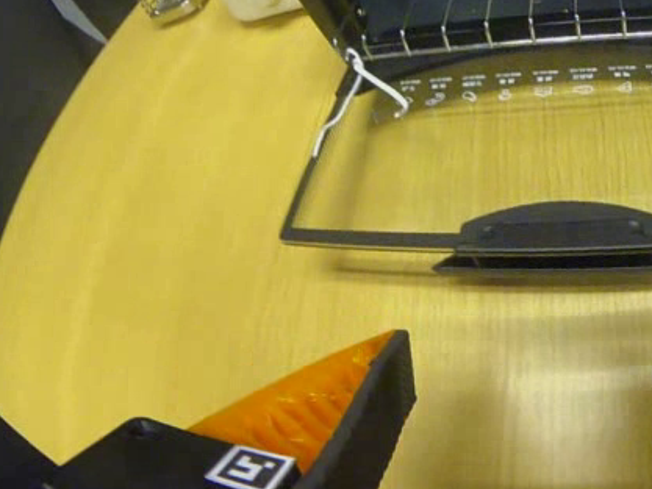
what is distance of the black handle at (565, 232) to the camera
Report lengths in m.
0.180 metres
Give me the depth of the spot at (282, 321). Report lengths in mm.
287 millimetres
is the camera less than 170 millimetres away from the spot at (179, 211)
No
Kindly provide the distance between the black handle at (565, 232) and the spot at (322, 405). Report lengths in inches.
4.7 inches
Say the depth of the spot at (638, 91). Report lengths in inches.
9.0 inches
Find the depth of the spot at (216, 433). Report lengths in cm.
11.1 centimetres
